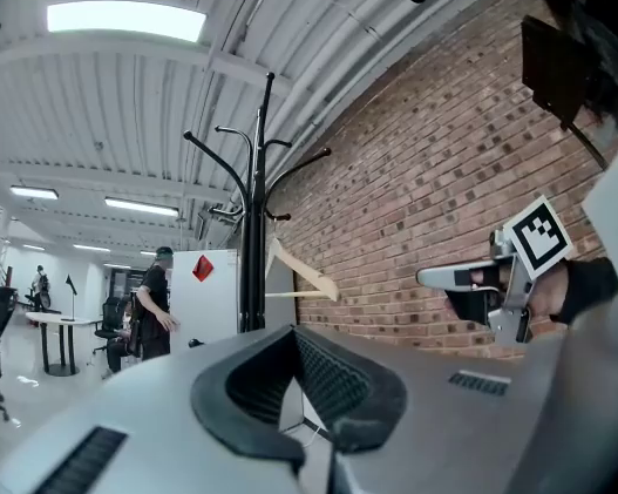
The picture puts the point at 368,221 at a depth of 1.1 meters.
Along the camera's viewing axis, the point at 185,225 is 3.2 meters out.
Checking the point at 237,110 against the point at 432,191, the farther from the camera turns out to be the point at 237,110.
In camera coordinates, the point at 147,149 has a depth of 1.5 meters.
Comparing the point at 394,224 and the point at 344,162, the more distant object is the point at 344,162.
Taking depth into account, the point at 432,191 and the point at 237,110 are 1.9 meters apart.
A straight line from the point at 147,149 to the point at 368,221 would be 2.7 meters long.
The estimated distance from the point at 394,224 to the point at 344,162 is 0.7 meters.
